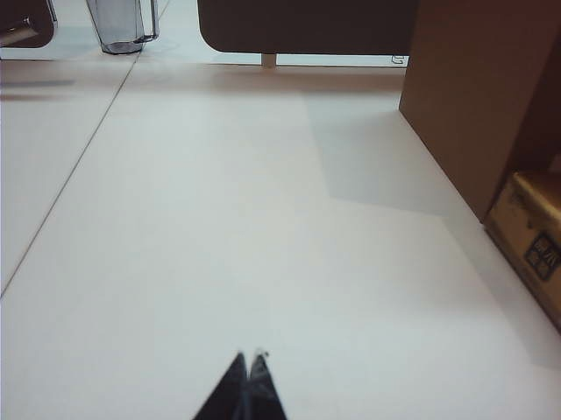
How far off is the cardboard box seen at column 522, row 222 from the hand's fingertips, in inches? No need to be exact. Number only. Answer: 10
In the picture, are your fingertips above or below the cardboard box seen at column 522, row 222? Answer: below
